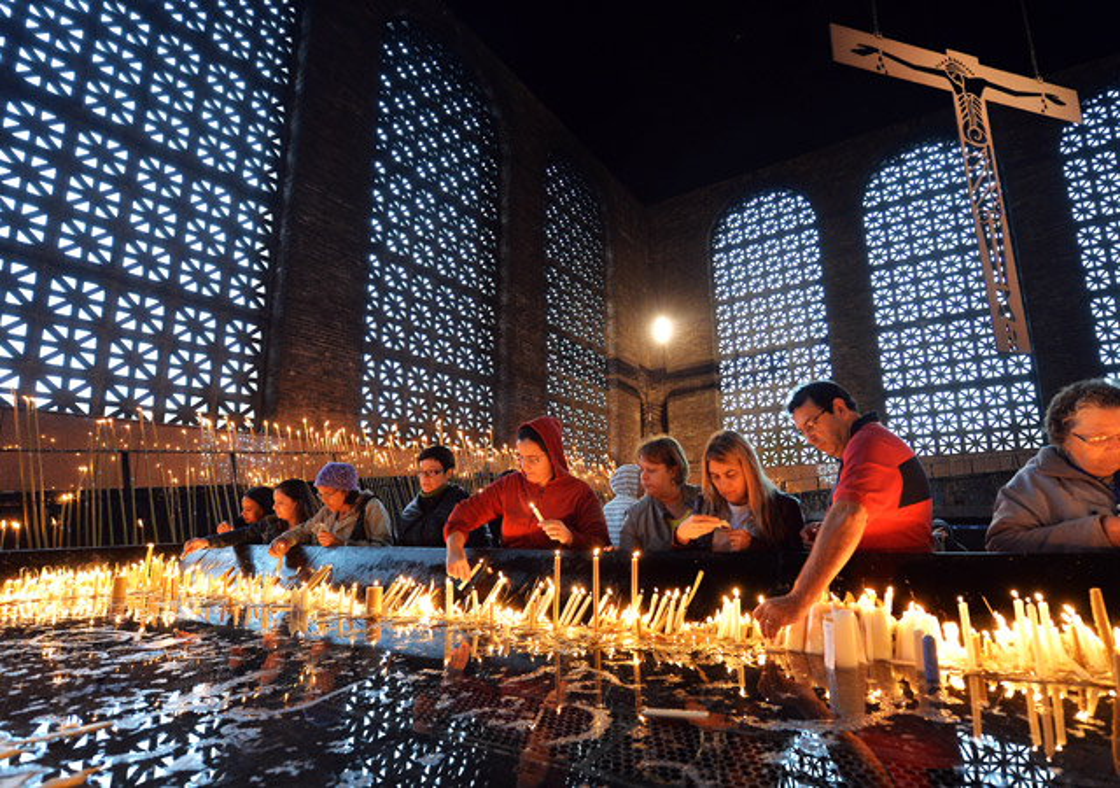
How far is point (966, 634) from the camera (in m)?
1.27
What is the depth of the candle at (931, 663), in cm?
122.9
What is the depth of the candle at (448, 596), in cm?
202.0
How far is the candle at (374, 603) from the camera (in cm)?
210.7
